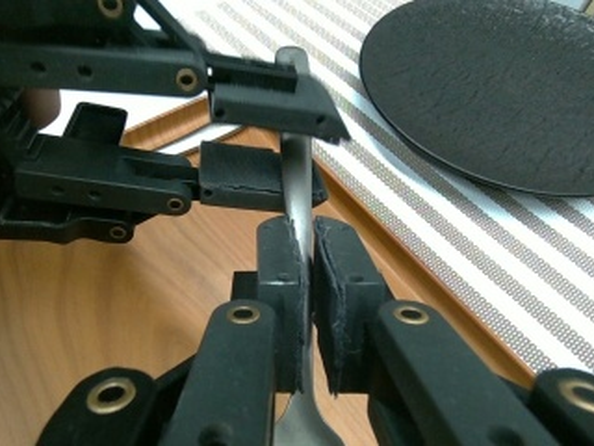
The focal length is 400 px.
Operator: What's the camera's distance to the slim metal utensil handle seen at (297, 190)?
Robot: The depth is 12.2 centimetres.
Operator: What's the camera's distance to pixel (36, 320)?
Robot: The depth is 19.1 centimetres.
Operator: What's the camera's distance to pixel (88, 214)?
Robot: The depth is 12.5 centimetres.
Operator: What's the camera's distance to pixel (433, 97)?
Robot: The depth is 28.8 centimetres.
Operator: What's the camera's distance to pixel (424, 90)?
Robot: The depth is 29.1 centimetres.
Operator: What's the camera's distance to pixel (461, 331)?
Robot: The depth is 20.7 centimetres.
